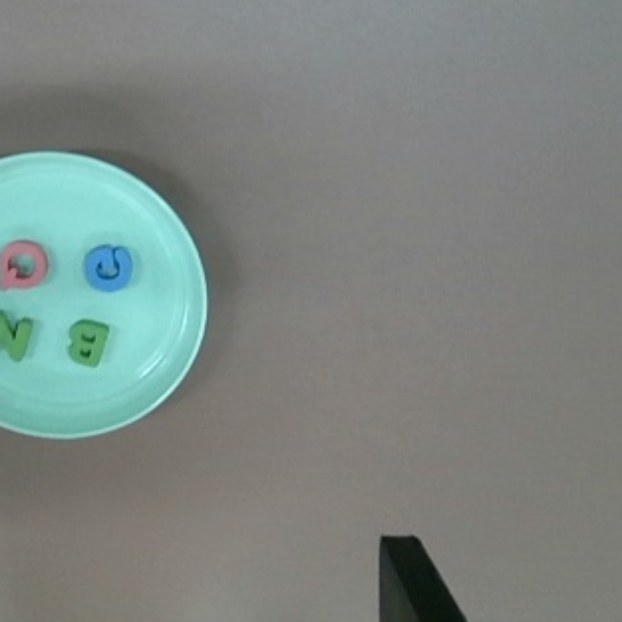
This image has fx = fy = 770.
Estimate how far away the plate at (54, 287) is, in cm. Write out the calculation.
Actual size ≈ 19.6 cm
Opposite edges: (54, 154), (54, 436)
Size in the image = 436 - 154 = 282 px
Depth = focal length × actual size / size in the image = 770 × 19.6 / 282 = 53.5 cm
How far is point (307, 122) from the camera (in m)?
0.49
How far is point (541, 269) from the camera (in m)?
0.52
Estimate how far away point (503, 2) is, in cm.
46.9
